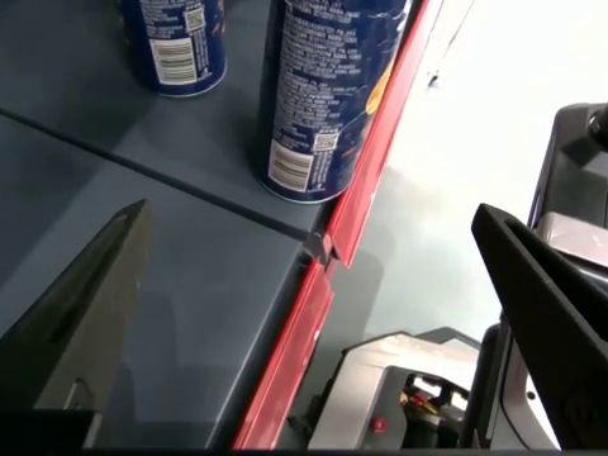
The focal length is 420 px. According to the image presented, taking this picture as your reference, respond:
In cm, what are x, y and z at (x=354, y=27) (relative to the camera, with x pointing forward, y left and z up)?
(16.8, -2.0, 7.9)

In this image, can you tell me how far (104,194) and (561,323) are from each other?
237mm

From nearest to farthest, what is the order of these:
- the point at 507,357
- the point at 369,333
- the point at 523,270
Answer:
the point at 523,270 < the point at 507,357 < the point at 369,333

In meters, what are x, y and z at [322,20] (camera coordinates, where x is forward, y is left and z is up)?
(0.167, -0.007, 0.082)

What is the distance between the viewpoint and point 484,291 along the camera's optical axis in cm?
130.6

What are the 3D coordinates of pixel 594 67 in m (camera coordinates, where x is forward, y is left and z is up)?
(1.819, -1.220, 0.673)

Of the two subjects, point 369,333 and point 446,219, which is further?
point 446,219

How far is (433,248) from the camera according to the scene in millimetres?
1343

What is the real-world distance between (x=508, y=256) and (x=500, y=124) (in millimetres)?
1710

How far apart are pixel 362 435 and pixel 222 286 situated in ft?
2.489

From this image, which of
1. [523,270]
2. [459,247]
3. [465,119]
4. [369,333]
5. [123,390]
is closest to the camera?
[523,270]

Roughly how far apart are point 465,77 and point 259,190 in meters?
1.686

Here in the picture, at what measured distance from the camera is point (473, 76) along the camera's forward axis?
1.705 m

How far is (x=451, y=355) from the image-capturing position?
1031mm

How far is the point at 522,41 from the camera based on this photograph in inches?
71.16

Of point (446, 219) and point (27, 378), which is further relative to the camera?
point (446, 219)

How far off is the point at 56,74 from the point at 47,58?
0.058 feet

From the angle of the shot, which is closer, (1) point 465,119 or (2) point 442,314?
(2) point 442,314

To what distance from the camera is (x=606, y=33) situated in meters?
1.822

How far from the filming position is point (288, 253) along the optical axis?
240 mm

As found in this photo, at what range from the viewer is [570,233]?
1.559 ft

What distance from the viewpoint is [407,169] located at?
1.483 m

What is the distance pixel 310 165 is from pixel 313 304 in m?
0.081
